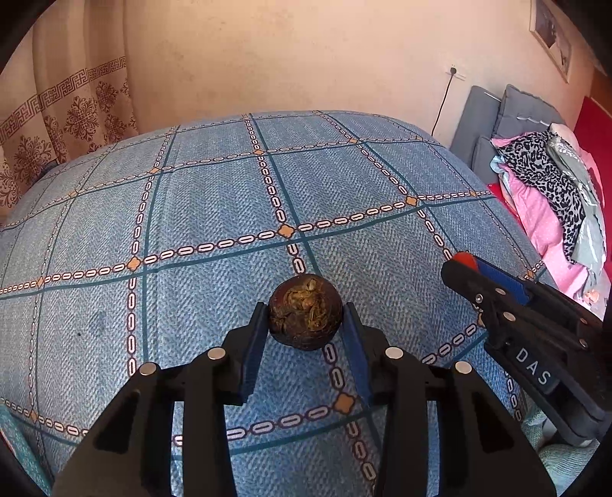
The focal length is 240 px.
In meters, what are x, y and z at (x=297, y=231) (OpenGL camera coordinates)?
(-0.005, 0.014, -0.185)

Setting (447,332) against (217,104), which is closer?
(447,332)

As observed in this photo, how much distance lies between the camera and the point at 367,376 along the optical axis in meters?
0.071

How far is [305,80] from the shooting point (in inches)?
31.25

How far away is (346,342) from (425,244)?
127mm

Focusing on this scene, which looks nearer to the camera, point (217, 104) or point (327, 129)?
point (327, 129)

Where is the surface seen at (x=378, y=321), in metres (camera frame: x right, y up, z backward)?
(0.050, -0.047, -0.145)

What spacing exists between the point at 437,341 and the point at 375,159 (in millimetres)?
213

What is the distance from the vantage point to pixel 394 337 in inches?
5.47

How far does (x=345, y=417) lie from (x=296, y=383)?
0.035 metres

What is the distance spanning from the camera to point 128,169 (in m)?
0.225

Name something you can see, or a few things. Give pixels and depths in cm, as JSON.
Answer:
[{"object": "blue herringbone bedspread", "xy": [199, 214], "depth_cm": 18.6}]

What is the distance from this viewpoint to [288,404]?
0.359 ft

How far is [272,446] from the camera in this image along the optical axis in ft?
0.306

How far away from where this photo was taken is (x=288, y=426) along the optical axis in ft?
0.335

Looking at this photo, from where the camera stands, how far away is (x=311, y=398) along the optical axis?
11.2cm

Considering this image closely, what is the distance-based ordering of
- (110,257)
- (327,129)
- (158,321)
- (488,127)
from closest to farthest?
(158,321), (110,257), (327,129), (488,127)

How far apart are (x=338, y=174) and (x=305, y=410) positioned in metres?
0.212
